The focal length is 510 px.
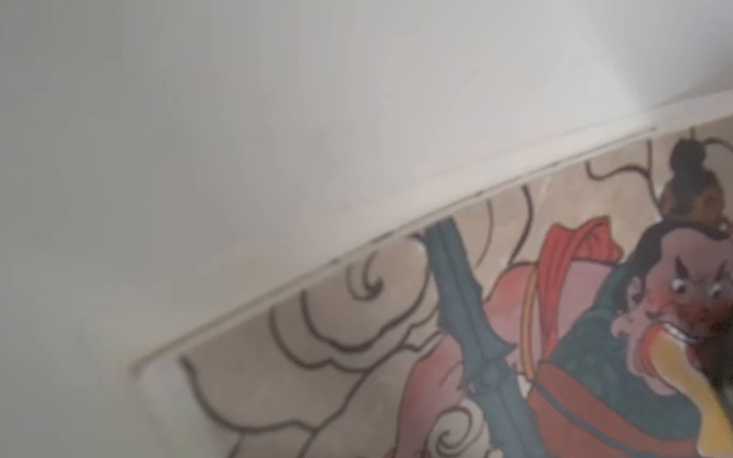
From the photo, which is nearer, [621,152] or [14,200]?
[14,200]

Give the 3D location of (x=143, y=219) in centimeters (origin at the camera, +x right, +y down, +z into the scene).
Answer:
(-1.9, 0.0, 4.8)

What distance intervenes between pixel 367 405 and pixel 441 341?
0.015 meters

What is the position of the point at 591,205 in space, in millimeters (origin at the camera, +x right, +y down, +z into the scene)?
(39, -4, 84)

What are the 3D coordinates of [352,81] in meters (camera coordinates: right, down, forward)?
(-0.001, -0.014, 0.055)

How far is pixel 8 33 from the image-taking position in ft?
0.135

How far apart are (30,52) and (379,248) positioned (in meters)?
0.039

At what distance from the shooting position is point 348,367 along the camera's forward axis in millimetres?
71

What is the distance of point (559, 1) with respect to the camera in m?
0.066

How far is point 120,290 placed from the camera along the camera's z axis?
0.049 metres

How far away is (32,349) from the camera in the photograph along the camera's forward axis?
0.152 ft

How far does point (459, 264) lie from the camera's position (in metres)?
0.075

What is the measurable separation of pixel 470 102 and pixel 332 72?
19 millimetres

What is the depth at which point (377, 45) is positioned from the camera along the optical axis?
0.182 feet

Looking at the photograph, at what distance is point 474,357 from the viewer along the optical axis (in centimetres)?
8.1

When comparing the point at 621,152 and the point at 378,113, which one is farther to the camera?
the point at 621,152

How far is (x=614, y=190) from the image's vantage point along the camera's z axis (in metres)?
0.085

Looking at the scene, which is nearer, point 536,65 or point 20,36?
point 20,36

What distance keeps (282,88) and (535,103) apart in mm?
36

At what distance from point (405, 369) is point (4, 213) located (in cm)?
5.1

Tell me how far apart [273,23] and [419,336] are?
44mm
